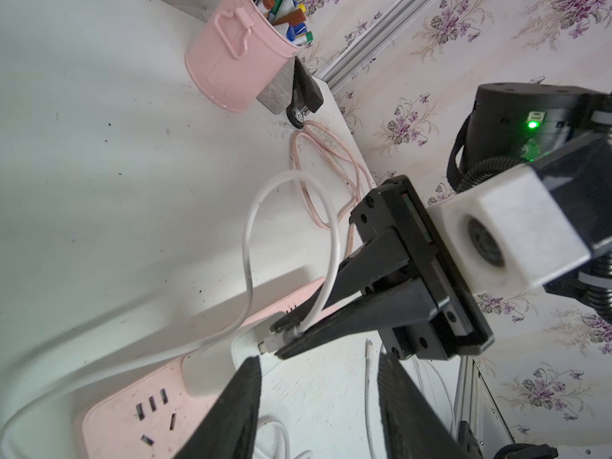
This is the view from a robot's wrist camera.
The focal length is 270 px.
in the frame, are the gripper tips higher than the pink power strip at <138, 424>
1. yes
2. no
1. yes
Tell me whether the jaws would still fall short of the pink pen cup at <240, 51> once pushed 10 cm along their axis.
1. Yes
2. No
1. Yes
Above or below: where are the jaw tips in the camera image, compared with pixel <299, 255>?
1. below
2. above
1. below
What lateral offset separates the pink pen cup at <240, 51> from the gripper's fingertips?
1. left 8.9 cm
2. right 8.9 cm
1. left 8.9 cm
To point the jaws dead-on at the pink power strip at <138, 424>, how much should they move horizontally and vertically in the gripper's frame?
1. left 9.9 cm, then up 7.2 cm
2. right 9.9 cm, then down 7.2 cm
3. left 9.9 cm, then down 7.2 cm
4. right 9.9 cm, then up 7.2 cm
3. left 9.9 cm, then down 7.2 cm
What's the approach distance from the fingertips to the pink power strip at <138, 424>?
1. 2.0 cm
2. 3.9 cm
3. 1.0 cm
1. 2.0 cm
